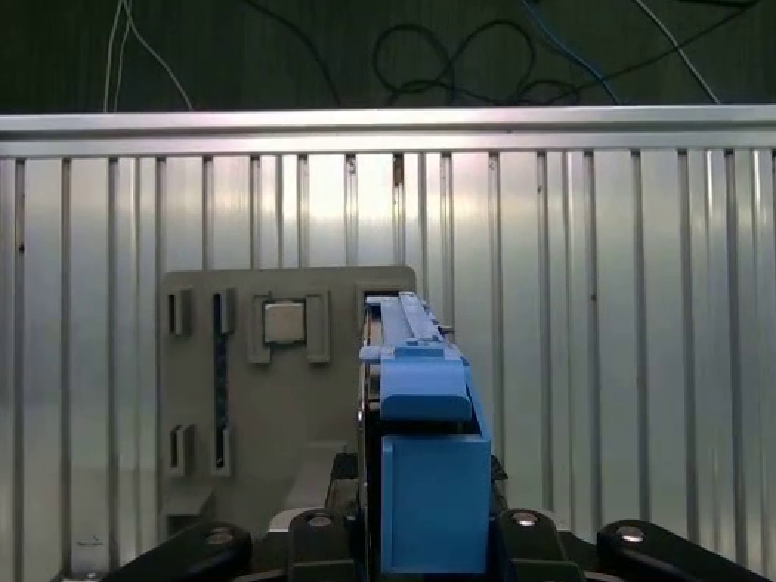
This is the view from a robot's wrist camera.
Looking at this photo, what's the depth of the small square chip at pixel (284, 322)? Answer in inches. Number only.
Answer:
18.5
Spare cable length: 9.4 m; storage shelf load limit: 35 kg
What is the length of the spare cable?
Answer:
The spare cable is 9.4 m long.
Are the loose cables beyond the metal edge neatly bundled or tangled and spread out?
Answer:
Loose and spread out
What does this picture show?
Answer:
A black gripper holds a blue part over a grey fixture on a ridged metal surface.
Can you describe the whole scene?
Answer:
A black gripper at the bottom of the view is holding a blue part, with a grey slotted fixture lying behind it on a silver, grooved metal surface. A small square silver piece sits in a holder on the fixture. Beyond the metal edge is a dark area with several loose cables.
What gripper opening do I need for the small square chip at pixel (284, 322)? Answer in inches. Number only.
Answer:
1.3
